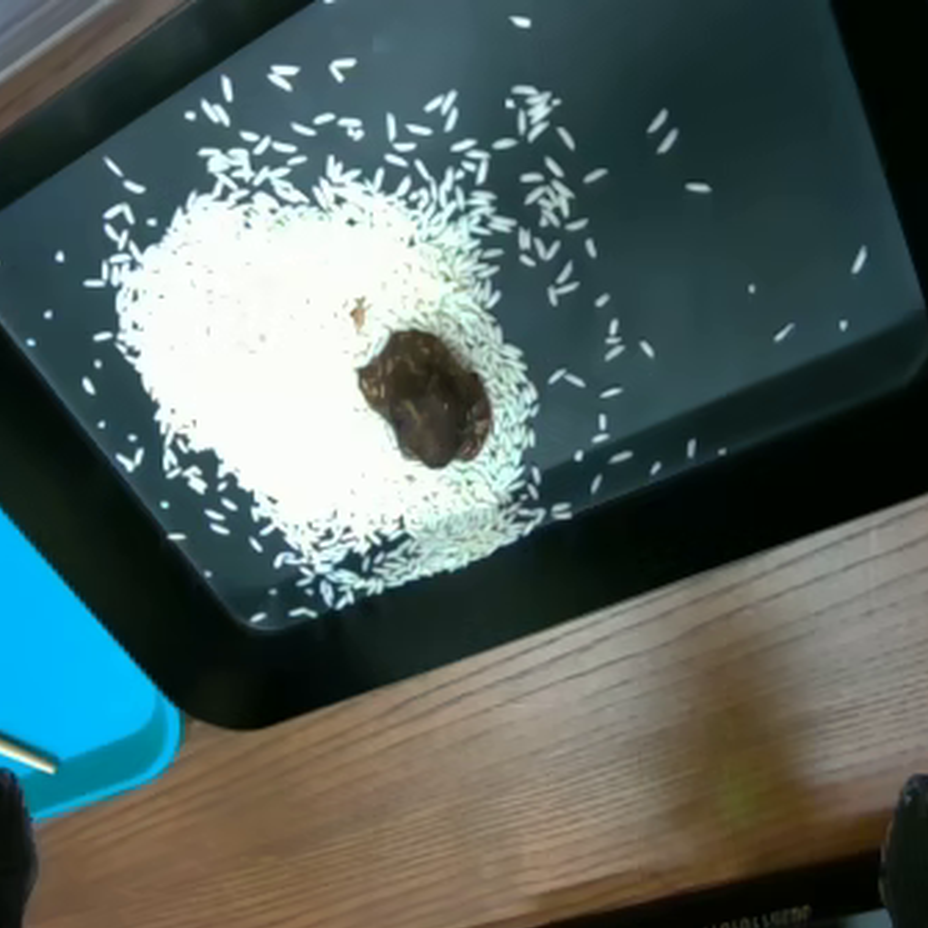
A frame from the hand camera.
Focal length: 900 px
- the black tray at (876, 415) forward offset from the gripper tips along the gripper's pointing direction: 17 centimeters.
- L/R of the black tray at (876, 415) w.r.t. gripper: Right.
